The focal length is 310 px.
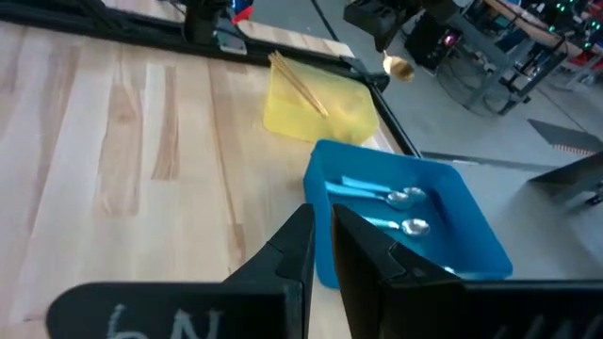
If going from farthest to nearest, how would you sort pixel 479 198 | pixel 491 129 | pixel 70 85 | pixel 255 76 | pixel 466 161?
pixel 491 129, pixel 466 161, pixel 479 198, pixel 255 76, pixel 70 85

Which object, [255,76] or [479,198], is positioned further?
[479,198]

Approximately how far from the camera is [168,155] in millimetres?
390

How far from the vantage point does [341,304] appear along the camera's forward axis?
0.345 meters

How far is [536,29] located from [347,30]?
1.704 metres

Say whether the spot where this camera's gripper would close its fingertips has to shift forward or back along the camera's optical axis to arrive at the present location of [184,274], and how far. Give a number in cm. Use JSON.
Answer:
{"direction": "forward", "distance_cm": 19.6}

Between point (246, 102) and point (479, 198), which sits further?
point (479, 198)

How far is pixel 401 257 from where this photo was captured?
6.9 cm

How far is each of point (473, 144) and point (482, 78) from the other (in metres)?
1.258

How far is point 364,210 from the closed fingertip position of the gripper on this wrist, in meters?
0.353

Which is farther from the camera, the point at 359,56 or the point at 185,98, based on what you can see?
the point at 359,56

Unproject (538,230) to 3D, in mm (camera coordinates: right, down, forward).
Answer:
(1640, 440, 2094)

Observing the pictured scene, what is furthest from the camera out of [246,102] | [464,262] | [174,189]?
[246,102]

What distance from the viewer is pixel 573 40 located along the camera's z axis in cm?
267.9

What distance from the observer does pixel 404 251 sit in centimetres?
7.1

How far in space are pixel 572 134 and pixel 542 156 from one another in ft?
3.546

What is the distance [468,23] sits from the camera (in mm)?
3085

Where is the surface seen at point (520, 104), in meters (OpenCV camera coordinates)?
(2.626, -0.745, 3.628)

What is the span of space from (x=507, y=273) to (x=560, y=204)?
2.736 meters

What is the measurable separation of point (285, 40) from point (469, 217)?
1.758 feet

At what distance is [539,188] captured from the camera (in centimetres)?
247.6

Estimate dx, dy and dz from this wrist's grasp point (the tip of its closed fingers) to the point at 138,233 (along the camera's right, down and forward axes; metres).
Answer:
(-0.177, 0.050, 0.206)

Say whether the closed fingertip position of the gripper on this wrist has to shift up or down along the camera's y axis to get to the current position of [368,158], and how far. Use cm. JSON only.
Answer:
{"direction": "up", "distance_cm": 3.0}

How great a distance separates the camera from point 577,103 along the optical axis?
14.653ft

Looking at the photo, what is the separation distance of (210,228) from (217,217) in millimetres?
17

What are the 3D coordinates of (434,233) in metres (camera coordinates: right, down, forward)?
(0.207, 0.103, 0.471)

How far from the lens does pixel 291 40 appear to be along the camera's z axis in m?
0.729
